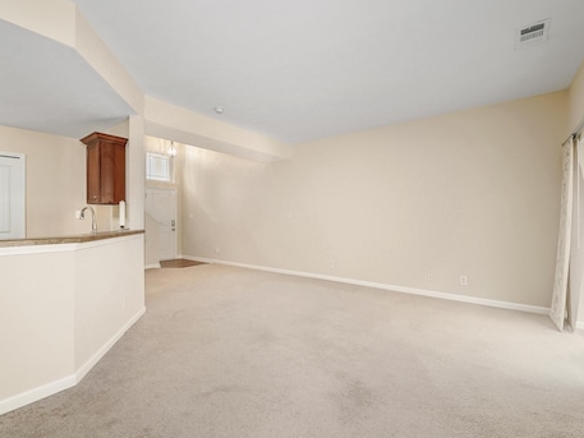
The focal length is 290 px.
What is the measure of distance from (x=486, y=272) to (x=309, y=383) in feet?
11.3

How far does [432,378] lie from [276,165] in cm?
505

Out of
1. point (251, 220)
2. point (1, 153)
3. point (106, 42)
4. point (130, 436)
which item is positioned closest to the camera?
point (130, 436)

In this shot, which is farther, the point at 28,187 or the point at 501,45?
the point at 28,187

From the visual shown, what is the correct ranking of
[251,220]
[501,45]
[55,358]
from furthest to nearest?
[251,220] → [501,45] → [55,358]

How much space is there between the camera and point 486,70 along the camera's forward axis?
3.35 m

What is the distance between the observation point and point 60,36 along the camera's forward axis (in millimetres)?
1806

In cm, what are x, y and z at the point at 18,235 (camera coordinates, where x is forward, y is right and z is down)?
(393, -419, 25)

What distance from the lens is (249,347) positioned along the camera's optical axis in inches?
110

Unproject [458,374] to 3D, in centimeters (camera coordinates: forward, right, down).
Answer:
(252, 129, 124)

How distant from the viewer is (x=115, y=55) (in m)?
2.53

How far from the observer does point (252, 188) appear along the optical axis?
22.9ft

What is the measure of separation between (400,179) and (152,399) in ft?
15.1

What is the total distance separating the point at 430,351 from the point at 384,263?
8.08ft

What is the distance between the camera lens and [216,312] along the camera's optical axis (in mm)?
3772

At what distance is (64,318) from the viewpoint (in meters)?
1.97

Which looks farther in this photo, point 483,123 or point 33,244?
point 483,123

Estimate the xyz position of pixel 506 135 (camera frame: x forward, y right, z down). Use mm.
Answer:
(4313, 2850, -1136)

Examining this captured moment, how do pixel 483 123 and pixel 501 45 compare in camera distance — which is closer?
pixel 501 45

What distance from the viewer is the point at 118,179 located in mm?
3292

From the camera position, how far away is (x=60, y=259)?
1.94 m

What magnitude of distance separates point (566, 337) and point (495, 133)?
261cm

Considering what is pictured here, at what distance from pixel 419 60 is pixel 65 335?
3949 millimetres
